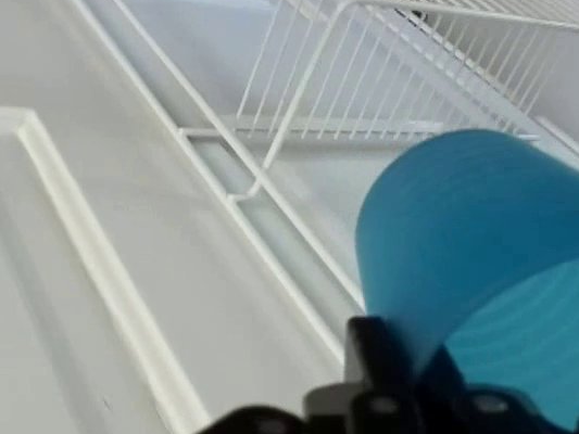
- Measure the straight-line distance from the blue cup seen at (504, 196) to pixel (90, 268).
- 0.234 meters
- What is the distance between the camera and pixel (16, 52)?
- 0.478 meters
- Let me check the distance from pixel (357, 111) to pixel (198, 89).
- 0.128 meters
